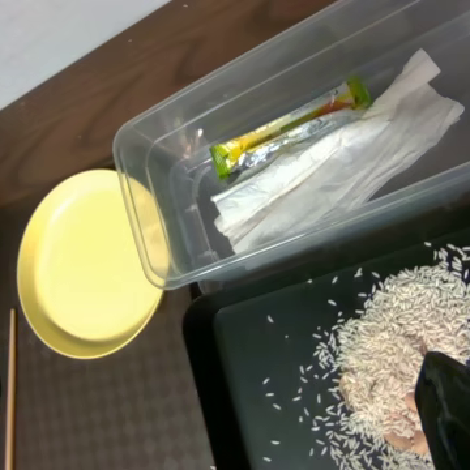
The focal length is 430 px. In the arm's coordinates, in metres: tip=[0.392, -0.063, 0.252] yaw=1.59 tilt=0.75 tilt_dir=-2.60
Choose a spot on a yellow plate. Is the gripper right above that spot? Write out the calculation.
Yellow plate: pixel (89, 294)
Going straight down, the gripper lands at: (347, 342)
Gap right in the image ~ -0.247 m
Gap up in the image ~ 0.042 m
Image right, in the arm's axes = (cos(yaw), sin(yaw)) = (cos(1.59), sin(1.59)) = (-0.019, 1.000)
Image up, in the arm's axes = (-sin(yaw), cos(yaw)) = (-1.000, -0.019)
Move = gap right * image right + gap up * image up = -0.247 * (-0.019, 1.000) + 0.042 * (-1.000, -0.019) = (-0.037, -0.248) m
Goal = tip + move = (0.392, -0.063) + (-0.037, -0.248) = (0.355, -0.311) m
Distance to move = sqrt((-0.037)**2 + (-0.248)**2) = 0.251 m
Lined up (within 0.02 m)? 0.251 >= 0.02, so no
